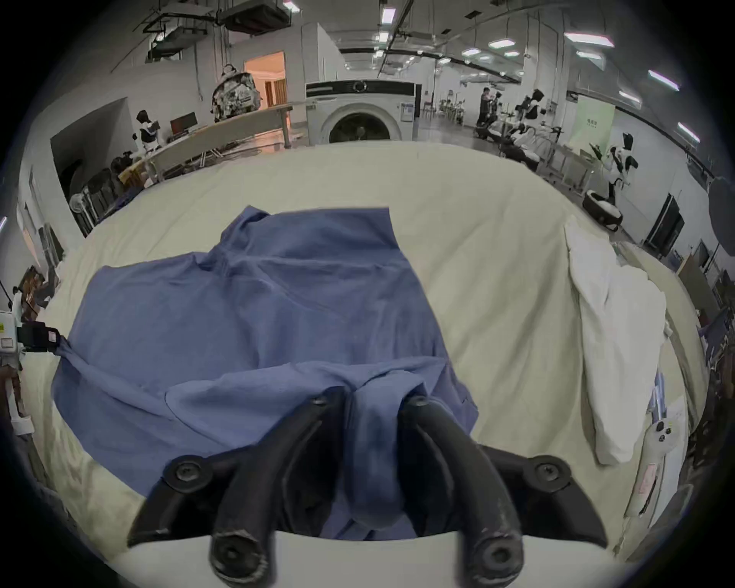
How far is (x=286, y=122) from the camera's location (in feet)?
2.96

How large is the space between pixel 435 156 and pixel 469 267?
449mm

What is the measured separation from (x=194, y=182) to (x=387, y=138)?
1021 millimetres

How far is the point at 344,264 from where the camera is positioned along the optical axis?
0.669ft

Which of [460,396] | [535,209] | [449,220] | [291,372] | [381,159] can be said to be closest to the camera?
[291,372]

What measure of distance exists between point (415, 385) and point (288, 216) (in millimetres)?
204

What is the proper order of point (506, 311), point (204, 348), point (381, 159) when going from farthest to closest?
point (381, 159) > point (506, 311) > point (204, 348)

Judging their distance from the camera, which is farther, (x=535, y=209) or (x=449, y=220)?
(x=535, y=209)

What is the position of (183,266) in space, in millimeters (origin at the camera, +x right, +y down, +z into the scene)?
(-250, -37, 225)

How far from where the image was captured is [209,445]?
0.291ft

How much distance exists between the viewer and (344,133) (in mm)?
1014

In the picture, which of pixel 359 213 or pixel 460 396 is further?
pixel 359 213

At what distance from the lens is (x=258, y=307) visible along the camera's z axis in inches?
6.62

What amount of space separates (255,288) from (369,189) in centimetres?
25.9

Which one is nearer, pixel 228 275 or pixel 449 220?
pixel 228 275

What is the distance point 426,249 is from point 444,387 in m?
0.16

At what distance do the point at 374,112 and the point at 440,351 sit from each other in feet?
4.14

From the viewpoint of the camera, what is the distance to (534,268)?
0.737ft

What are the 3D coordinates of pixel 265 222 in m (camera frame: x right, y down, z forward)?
(-0.108, -0.077, 0.209)

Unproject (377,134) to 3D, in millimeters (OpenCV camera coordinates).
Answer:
(59, -910, 1026)

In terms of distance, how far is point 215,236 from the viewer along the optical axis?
0.27m

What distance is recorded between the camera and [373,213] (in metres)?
0.23

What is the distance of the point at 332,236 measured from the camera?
0.700 feet
